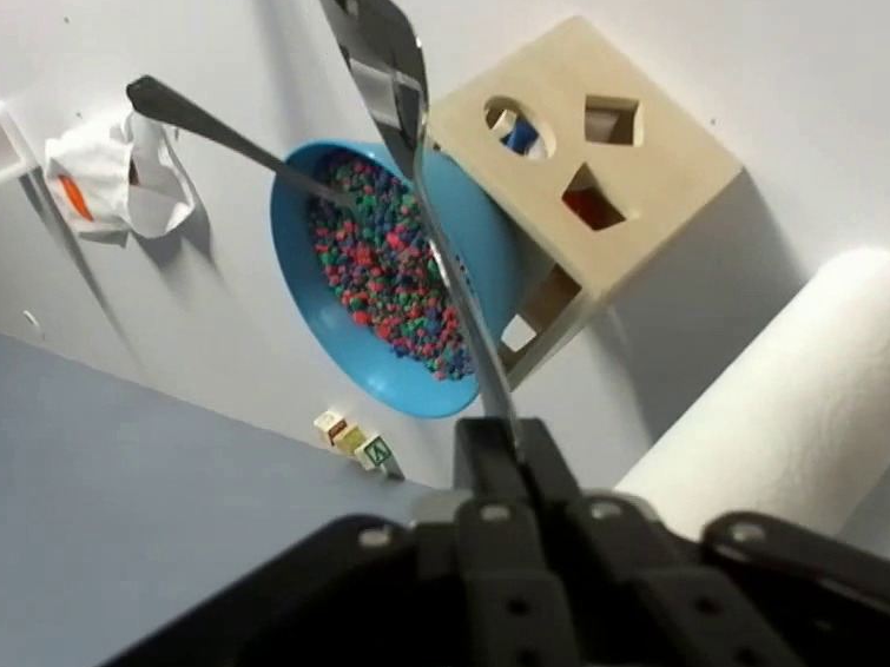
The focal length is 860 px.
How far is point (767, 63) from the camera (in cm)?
47.4
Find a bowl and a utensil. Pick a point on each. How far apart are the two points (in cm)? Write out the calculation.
Bowl: pixel (483, 212), depth ≈ 46.4 cm
Utensil: pixel (199, 126), depth ≈ 50.3 cm
Offset across the image ≈ 16.9 cm
Depth offset = 50.3 − 46.4 = 3.9 cm
Straight-line distance = √(offset across the image² + depth offset²) = √(16.9² + 3.9²) = 17.3 cm
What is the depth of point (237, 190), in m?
0.99
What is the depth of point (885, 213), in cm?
47.4
